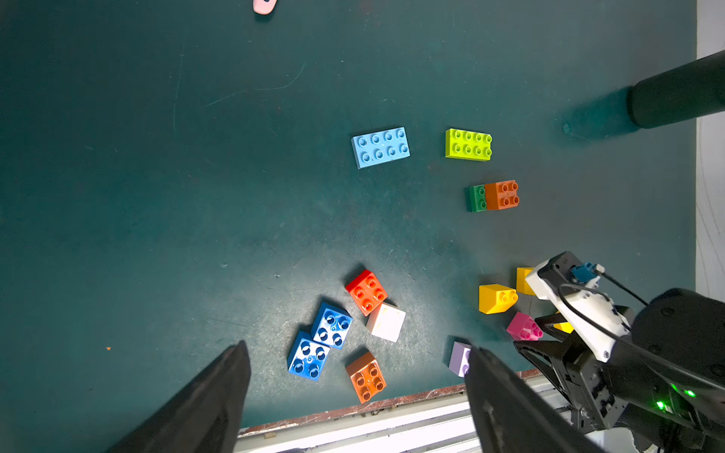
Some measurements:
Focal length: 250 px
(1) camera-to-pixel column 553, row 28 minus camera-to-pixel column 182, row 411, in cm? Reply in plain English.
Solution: Behind pixel column 182, row 411, at a greater camera distance, sits pixel column 553, row 28, by 30.5 cm.
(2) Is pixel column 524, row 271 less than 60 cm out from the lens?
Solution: yes
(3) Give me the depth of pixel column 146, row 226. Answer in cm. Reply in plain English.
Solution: In this image, the depth of pixel column 146, row 226 is roughly 21.7 cm.
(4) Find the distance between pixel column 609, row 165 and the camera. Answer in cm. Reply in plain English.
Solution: In camera coordinates, pixel column 609, row 165 has a depth of 41.5 cm.
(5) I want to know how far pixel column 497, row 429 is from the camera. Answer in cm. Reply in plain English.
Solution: In camera coordinates, pixel column 497, row 429 has a depth of 7.8 cm.
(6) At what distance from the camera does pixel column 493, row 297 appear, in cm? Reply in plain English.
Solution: The depth of pixel column 493, row 297 is 30.5 cm.
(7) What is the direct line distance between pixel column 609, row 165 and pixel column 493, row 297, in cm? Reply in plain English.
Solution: The distance from pixel column 609, row 165 to pixel column 493, row 297 is 32.1 cm.
